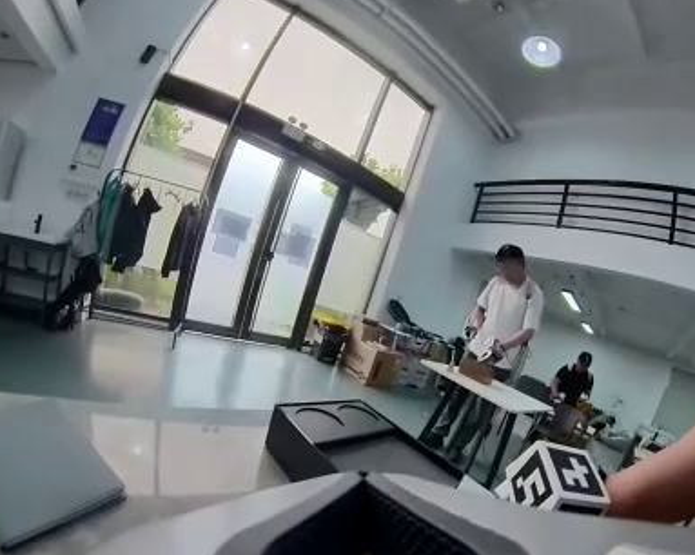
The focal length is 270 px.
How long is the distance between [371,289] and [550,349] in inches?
217.96

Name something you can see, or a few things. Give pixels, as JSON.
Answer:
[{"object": "table", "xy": [507, 392]}]

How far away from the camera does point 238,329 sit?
10.667 ft

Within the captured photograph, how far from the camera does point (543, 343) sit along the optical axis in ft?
20.209

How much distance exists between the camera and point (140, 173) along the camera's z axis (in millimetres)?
2507

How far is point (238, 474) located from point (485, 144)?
5.800 metres

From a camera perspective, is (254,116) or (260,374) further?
(254,116)

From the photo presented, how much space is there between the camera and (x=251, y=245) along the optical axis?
3.248 metres

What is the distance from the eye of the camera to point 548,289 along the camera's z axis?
4617 millimetres

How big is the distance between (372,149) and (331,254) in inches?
65.47

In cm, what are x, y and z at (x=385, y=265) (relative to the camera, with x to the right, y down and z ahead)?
(56.2, -18.3, 408.8)

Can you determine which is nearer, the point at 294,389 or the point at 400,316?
the point at 294,389

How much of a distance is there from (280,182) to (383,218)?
5.252ft

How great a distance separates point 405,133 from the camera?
4198mm

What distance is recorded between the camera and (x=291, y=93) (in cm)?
323.3

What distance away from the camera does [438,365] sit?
5.349 feet

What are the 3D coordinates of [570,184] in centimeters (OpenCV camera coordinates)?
(312.7, -149.0, 328.3)

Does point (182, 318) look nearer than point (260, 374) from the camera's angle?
No
